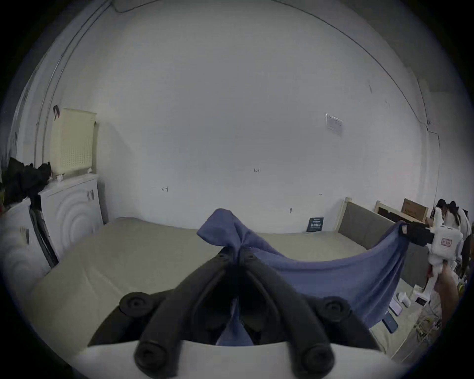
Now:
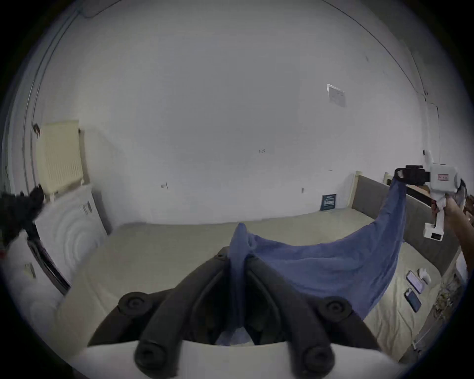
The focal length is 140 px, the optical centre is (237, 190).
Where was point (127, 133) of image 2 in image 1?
[140, 135]
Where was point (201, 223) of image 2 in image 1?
[193, 228]
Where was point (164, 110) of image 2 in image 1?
[175, 121]
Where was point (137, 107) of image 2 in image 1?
[152, 114]
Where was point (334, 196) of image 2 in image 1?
[321, 219]
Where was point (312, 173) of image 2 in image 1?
[301, 196]
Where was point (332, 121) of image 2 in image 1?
[326, 149]
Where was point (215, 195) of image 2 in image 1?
[209, 204]
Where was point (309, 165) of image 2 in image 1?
[300, 188]
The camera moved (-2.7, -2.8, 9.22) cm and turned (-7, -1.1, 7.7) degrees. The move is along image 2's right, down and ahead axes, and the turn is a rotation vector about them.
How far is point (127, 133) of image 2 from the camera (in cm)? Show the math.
In image 1: (140, 135)
Lens distortion: too large to triangulate
Estimated depth: about 67.5 cm
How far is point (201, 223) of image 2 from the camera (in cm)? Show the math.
In image 1: (193, 228)
Lens distortion: small
Without the rotation = (193, 228) rotated by (7, 1.1, -7.7) degrees = (201, 215)
Shift in y = 215 - 223 = -8 px, too small to triangulate
Estimated depth: about 93.5 cm
